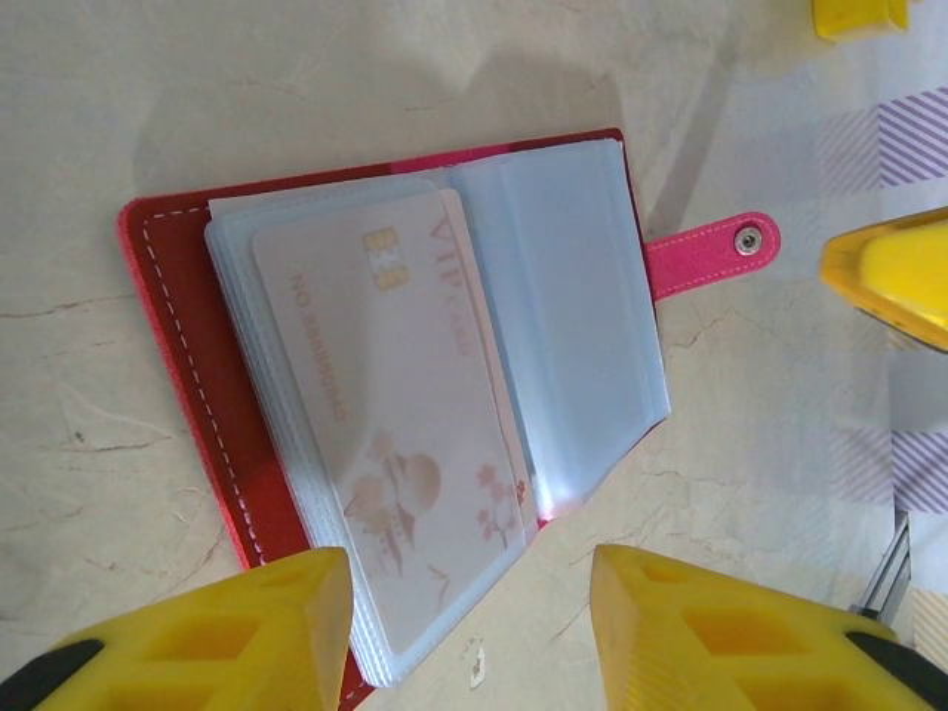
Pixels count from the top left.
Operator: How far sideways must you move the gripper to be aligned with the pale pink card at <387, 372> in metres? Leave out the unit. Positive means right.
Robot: -0.016
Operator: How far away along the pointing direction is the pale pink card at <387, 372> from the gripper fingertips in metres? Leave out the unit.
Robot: 0.033
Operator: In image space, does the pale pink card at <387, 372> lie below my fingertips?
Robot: no
